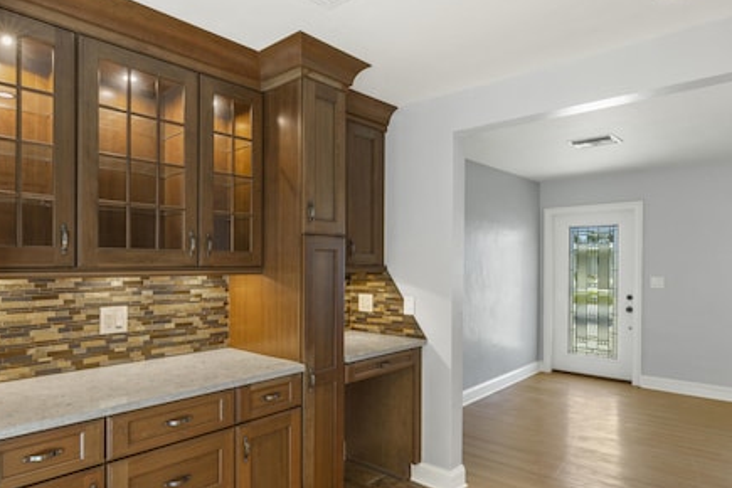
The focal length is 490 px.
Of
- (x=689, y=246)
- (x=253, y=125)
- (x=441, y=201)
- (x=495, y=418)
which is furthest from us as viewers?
(x=689, y=246)

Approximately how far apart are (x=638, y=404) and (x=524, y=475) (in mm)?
2483

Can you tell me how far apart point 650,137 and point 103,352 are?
4535 mm

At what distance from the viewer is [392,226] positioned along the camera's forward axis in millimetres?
3486

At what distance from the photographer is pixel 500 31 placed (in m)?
2.45

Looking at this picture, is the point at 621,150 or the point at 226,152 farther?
the point at 621,150

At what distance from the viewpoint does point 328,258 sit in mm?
2639

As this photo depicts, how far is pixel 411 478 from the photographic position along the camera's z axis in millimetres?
3215

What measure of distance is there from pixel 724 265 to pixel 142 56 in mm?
5946

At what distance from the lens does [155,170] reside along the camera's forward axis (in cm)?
218

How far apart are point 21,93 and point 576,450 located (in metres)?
4.19

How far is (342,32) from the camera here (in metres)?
2.42

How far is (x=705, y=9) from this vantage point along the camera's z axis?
2.32 metres

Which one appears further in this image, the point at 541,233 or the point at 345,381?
the point at 541,233

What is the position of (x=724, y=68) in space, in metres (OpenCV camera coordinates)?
(1.58, -0.77, 2.39)

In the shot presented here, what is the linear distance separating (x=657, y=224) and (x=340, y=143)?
4730 millimetres

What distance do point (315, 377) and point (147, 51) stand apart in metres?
1.73

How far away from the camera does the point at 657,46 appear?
8.41 feet

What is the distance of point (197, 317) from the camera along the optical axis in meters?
2.63

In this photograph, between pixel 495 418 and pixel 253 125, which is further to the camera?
pixel 495 418

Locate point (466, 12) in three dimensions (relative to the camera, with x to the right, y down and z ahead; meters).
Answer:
(0.43, -1.00, 2.28)

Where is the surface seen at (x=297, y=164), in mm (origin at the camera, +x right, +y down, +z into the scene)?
(-359, -400, 2507)

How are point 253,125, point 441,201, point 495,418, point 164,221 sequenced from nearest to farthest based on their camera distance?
point 164,221 < point 253,125 < point 441,201 < point 495,418
